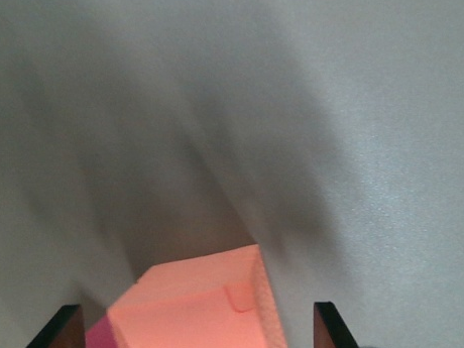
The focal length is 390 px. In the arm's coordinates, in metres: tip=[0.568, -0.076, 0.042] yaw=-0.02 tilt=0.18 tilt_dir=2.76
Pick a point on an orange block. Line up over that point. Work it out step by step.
Orange block: at (197, 325)
Spot straight below the gripper: (199, 310)
Error right in the image ≈ 0.002 m
Error up in the image ≈ -0.001 m
Image right, in the arm's axes = (cos(yaw), sin(yaw)) = (cos(-0.02), sin(-0.02)) = (1.000, -0.020)
Image up, in the arm's axes = (-sin(yaw), cos(yaw)) = (0.020, 1.000)
Move = error right · image right + error up · image up = 0.002 · (1.000, -0.020) + (-0.001) · (0.020, 1.000) = (0.002, -0.001) m
Goal = tip + move = (0.568, -0.076) + (0.002, -0.001) = (0.570, -0.077) m
Length of the move = √(0.002² + (-0.001)²) = 0.002 m
Already lined up (within 0.02 m)? 0.002 < 0.02, so yes
